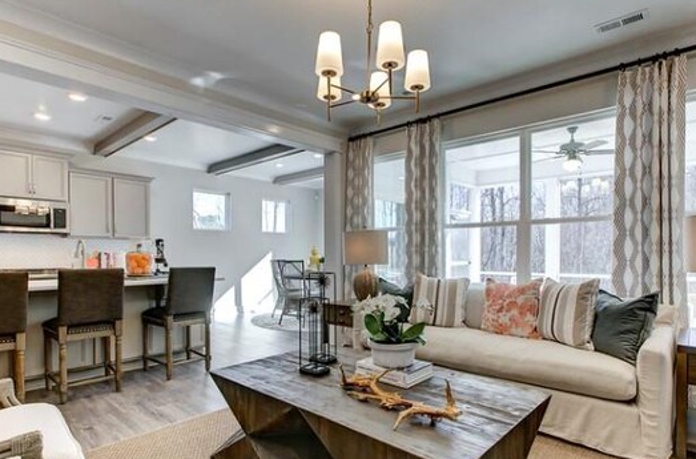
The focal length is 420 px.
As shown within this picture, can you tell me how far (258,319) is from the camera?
718cm

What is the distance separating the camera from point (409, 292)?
3852mm

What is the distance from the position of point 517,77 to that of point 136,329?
4296 millimetres

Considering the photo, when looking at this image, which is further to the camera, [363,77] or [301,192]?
[301,192]

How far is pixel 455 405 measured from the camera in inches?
69.5

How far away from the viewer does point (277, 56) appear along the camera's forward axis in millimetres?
3419

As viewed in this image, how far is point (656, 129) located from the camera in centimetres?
300

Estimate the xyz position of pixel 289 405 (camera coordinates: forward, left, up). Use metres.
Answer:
(1.83, 0.26, -0.78)

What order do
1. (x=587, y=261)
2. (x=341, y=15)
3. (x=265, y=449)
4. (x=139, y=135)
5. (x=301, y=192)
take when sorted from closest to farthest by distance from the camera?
(x=265, y=449) < (x=341, y=15) < (x=587, y=261) < (x=139, y=135) < (x=301, y=192)

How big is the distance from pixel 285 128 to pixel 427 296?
236 cm

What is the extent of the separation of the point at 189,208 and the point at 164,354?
369cm

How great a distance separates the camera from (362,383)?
6.42ft

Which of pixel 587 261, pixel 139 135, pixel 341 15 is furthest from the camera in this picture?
pixel 139 135

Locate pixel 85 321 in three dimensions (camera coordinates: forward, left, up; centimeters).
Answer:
(339, 212, -75)

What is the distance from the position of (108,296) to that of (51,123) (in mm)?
3139

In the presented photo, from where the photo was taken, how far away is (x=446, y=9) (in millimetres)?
2784

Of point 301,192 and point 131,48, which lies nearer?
point 131,48

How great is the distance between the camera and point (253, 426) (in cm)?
204

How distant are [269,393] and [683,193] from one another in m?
3.11

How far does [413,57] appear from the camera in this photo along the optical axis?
7.62ft

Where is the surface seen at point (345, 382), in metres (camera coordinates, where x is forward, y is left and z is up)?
(1.98, 0.01, -0.73)

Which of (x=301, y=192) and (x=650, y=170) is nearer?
(x=650, y=170)

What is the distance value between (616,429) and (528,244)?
1835 mm
